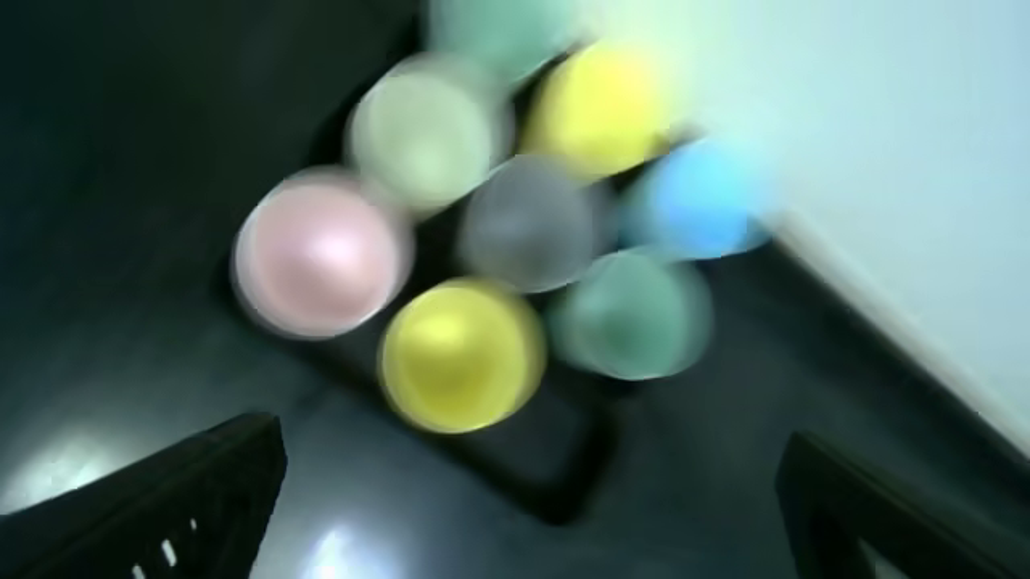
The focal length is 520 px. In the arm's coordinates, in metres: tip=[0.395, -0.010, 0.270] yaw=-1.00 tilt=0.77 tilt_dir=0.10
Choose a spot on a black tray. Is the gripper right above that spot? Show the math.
Black tray: at (567, 472)
Going straight down, the gripper lands at: (362, 419)
Error right in the image ~ 0.143 m
Error up in the image ~ -0.034 m
Image right, in the arm's axes = (cos(yaw), sin(yaw)) = (cos(-1.00), sin(-1.00)) = (0.540, -0.841)
Image up, in the arm's axes = (-sin(yaw), cos(yaw)) = (0.841, 0.540)
Move = error right * image right + error up * image up = 0.143 * (0.540, -0.841) + (-0.034) * (0.841, 0.540) = (0.049, -0.139) m
New position = tip + move = (0.395, -0.010) + (0.049, -0.139) = (0.444, -0.149) m
Length of the move = sqrt(0.049**2 + (-0.139)**2) = 0.147 m
Lined up (within 0.02 m)? 0.147 >= 0.02, so no
